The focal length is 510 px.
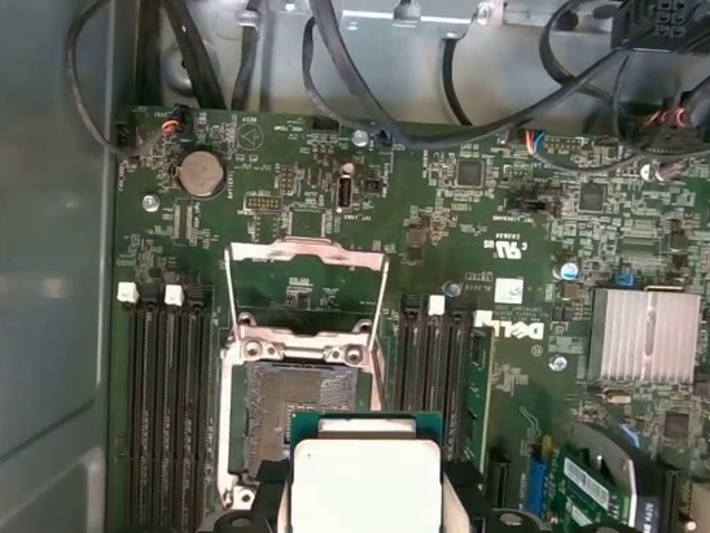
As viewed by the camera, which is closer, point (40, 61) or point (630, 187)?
point (40, 61)

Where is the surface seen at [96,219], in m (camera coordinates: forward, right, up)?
(0.226, -0.116, 0.021)

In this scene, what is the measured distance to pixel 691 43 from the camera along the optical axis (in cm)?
19.5

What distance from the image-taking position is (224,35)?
0.841 feet

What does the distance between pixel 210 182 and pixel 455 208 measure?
0.377ft

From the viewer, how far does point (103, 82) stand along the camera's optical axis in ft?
0.74

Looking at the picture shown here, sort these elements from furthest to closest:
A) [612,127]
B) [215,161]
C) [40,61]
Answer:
[612,127] > [215,161] > [40,61]

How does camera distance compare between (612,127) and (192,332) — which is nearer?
(192,332)

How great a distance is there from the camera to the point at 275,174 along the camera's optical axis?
242 millimetres

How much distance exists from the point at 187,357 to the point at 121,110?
4.69 inches

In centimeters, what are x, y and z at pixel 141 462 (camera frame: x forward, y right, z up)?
(24.1, -10.4, -9.5)

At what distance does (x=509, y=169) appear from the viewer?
0.811 ft

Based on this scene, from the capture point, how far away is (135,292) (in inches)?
8.87

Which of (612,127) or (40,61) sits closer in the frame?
(40,61)

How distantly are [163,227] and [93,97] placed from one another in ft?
0.20

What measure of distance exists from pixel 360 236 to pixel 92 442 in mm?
157

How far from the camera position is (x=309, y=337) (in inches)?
9.24

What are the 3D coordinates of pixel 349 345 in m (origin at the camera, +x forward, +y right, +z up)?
(0.239, -0.003, -0.037)

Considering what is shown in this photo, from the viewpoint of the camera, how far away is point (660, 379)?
0.791ft

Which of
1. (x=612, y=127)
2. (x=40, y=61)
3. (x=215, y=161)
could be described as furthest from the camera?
(x=612, y=127)

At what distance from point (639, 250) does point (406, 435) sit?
17.1 centimetres

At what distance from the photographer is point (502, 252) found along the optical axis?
248mm

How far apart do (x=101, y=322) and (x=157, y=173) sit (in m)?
0.07
